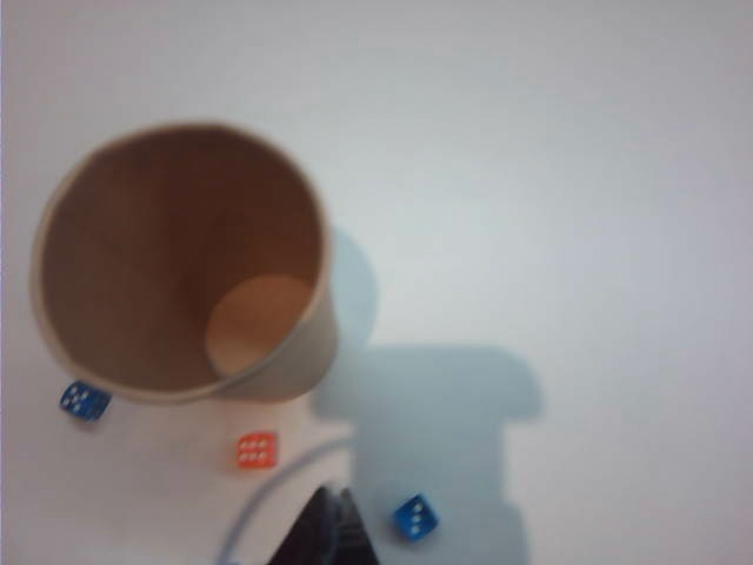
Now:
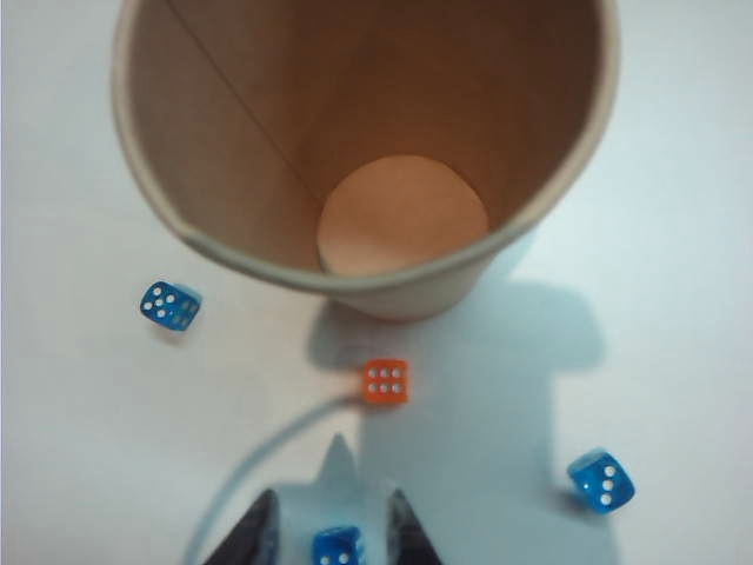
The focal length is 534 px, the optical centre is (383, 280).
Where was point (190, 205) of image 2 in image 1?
[81, 349]
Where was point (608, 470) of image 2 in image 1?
[417, 507]
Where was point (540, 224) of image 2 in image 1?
[376, 321]
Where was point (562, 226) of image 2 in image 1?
[392, 322]
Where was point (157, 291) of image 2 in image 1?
[73, 390]
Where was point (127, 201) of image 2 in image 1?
hidden
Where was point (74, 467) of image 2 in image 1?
[7, 538]
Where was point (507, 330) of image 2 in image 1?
[352, 404]
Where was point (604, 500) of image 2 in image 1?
[414, 530]
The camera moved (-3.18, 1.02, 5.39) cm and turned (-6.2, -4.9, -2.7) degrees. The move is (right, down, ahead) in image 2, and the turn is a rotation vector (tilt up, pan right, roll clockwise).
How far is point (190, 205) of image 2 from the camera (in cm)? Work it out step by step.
In image 1: (81, 349)
Lens distortion: small
With the camera's turn undone = (81, 349) rotated by (6.2, 4.9, 2.7) degrees = (139, 277)
Disparity in y = 277 - 205 = 72 px
Pixels from centre = 277 - 280 = -3 px
Depth = (focal length * move down - pixels from centre * move ahead) / disparity = (534 * 1.02 - (-3) * 5.39) / 72 = (544.68 - (-16.17)) / 72 = 560.85 / 72 = 7.8 cm
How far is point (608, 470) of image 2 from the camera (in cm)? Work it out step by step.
In image 1: (417, 507)
Lens distortion: small
With the camera's turn undone = (417, 507) rotated by (6.2, 4.9, 2.7) degrees = (452, 445)
Disparity in x = 452 - 608 = -156 px
Pixels from centre = 452 - 383 = 69 px
Depth = (focal length * move right - pixels from centre * move ahead) / disparity = (534 * (-3.18) - 69 * 5.39) / (-156) = (-1698.12 - 371.91) / (-156) = -2070.03 / (-156) = 13.3 cm
